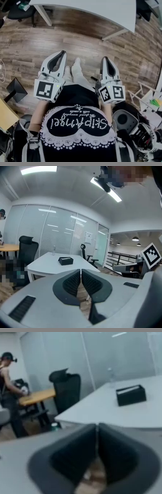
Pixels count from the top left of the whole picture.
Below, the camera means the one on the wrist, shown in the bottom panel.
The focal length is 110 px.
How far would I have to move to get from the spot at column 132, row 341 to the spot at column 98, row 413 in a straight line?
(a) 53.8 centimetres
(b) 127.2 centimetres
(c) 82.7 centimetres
b
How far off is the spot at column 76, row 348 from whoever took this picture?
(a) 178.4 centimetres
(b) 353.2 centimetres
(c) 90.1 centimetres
a
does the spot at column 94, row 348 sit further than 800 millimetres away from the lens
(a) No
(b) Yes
b
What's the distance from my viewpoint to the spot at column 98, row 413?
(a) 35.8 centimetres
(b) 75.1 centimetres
b
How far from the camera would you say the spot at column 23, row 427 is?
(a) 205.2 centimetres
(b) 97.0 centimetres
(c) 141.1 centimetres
a
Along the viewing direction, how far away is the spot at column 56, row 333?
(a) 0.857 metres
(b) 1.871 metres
b
